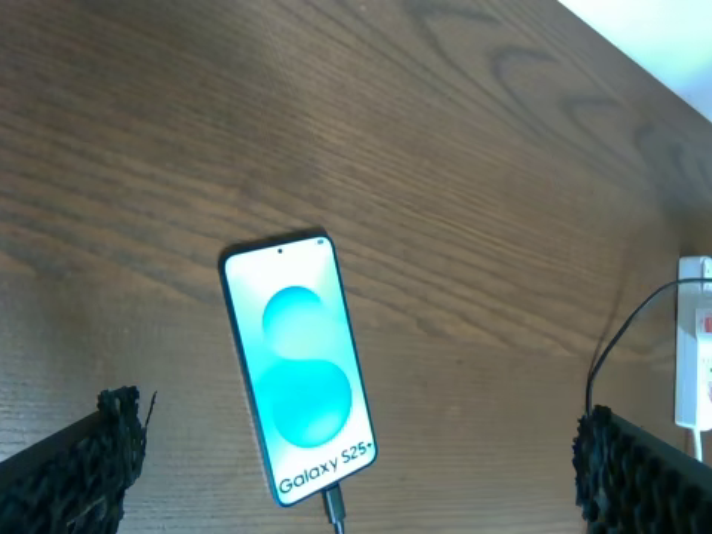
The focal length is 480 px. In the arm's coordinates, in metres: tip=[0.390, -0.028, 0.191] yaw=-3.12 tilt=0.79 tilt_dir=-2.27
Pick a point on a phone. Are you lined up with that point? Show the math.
Phone: at (282, 281)
Going straight down, the gripper lands at: (151, 361)
Offset right in the image ≈ 0.070 m
Offset up in the image ≈ 0.046 m
Image right, in the arm's axes = (cos(yaw), sin(yaw)) = (cos(-3.12), sin(-3.12)) = (-1.000, -0.022)
Image up, in the arm's axes = (-sin(yaw), cos(yaw)) = (0.022, -1.000)
Move = offset right × image right + offset up × image up = 0.070 × (-1.000, -0.022) + 0.046 × (0.022, -1.000) = (-0.069, -0.048) m
Goal = tip + move = (0.390, -0.028) + (-0.069, -0.048) = (0.321, -0.076) m
Distance to move = √((-0.069)² + (-0.048)²) = 0.084 m
Lined up (within 0.02 m)? 0.084 ≥ 0.02, so no
